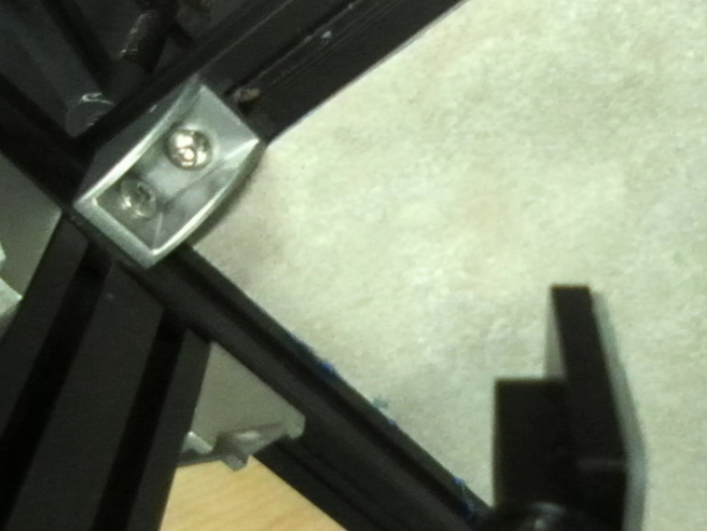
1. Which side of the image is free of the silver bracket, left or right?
Right.
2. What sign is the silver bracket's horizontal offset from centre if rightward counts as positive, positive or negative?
Negative.
